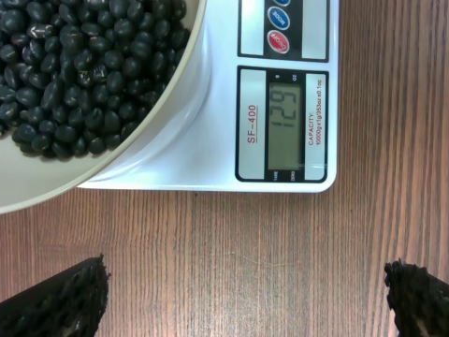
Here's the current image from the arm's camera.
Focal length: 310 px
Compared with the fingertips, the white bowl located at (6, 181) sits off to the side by 10.8 centimeters to the left.
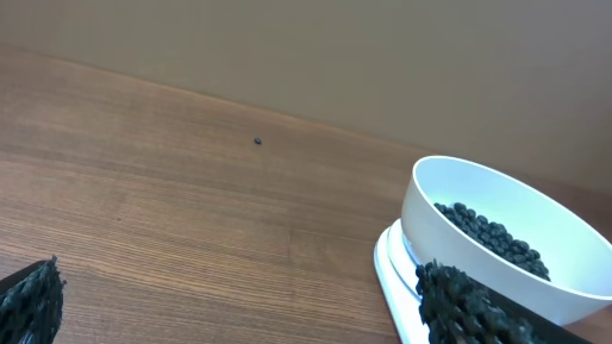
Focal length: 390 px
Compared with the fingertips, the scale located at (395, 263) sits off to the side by 12.7 centimeters to the right.
